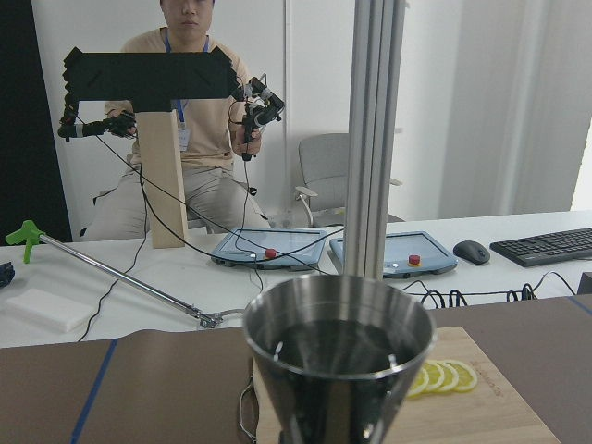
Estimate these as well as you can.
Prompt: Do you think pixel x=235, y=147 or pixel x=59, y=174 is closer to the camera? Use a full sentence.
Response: Between pixel x=59, y=174 and pixel x=235, y=147, the nearer to the camera turns out to be pixel x=235, y=147.

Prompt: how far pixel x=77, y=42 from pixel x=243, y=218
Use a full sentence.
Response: The straight-line distance between pixel x=77, y=42 and pixel x=243, y=218 is 1.46 m.

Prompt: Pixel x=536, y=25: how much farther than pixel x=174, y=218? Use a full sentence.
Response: Measured from the camera, pixel x=536, y=25 sits behind pixel x=174, y=218 by 0.99 m.

